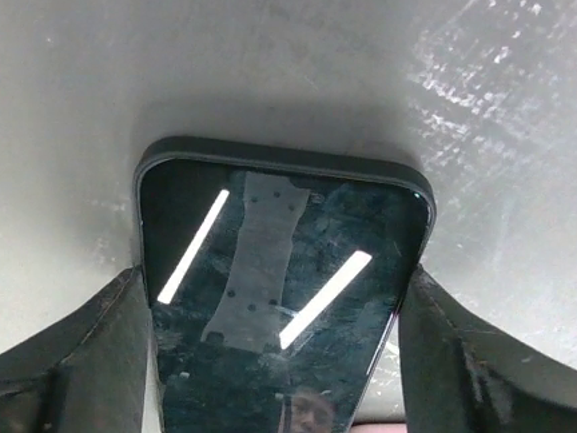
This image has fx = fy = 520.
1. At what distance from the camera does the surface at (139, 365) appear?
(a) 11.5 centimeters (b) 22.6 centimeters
(a) 11.5 centimeters
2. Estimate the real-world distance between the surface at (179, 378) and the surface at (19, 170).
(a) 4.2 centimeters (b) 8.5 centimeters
(b) 8.5 centimeters
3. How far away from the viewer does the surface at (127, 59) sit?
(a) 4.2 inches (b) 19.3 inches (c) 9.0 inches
(a) 4.2 inches
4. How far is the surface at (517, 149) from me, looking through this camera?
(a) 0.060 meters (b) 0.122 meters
(b) 0.122 meters
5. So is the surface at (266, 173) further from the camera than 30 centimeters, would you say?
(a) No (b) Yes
(a) No
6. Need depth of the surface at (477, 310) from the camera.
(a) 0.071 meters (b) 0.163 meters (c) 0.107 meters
(b) 0.163 meters
